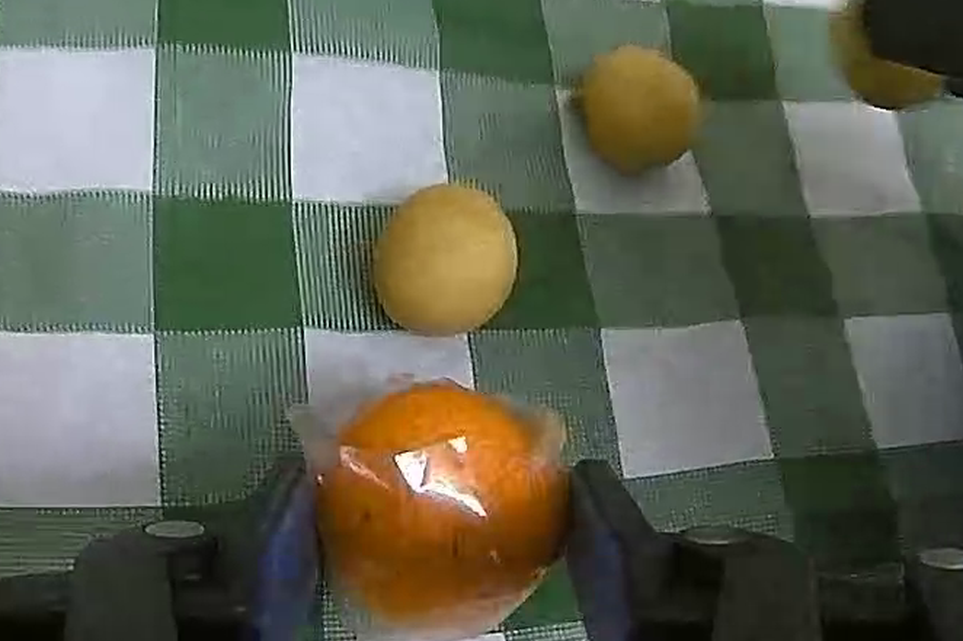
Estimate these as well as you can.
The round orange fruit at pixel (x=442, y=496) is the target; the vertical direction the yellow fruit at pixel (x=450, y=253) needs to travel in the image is down.
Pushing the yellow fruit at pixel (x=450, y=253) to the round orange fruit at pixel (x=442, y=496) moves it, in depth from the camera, closer
